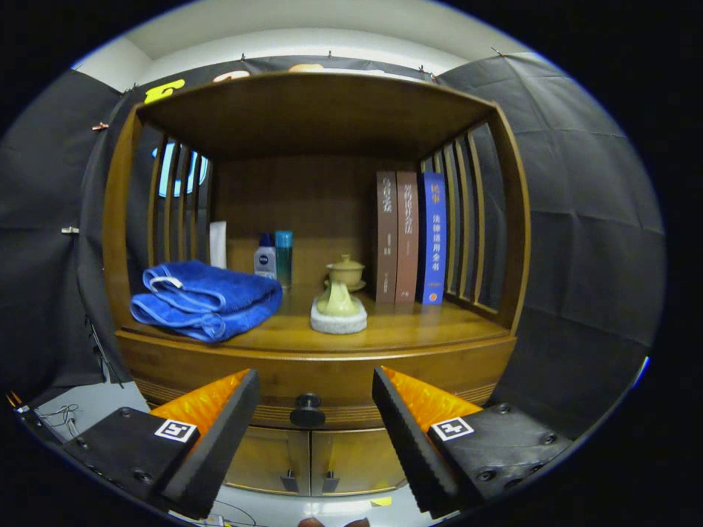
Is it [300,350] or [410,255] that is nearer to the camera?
[300,350]

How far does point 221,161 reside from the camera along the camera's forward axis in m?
0.507

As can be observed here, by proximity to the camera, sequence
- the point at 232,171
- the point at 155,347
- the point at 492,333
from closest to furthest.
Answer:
the point at 155,347 → the point at 492,333 → the point at 232,171

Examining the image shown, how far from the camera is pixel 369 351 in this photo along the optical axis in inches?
9.63

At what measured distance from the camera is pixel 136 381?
198 millimetres

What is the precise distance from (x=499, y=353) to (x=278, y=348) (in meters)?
0.272

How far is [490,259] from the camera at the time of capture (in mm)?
787

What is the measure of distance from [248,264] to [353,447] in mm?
500

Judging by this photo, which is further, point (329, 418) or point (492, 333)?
point (492, 333)

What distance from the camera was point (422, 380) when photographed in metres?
0.240

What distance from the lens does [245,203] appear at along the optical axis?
1.766 feet

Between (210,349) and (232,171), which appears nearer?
(210,349)

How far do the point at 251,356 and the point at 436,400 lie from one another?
0.636 ft

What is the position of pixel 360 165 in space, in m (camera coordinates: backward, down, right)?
(-0.567, -0.282, 0.028)

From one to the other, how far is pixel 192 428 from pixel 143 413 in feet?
0.081

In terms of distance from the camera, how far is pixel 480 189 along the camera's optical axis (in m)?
0.348

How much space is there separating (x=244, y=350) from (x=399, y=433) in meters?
0.203

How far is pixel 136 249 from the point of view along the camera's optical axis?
2.472 feet

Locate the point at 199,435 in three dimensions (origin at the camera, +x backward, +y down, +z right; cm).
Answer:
(-5.3, 7.3, -5.3)

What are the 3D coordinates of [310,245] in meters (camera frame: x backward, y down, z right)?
(-0.569, -0.049, -0.097)

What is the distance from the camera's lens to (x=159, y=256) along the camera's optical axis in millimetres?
333

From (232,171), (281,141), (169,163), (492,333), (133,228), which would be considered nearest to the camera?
(492,333)

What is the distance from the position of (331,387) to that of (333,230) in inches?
16.50
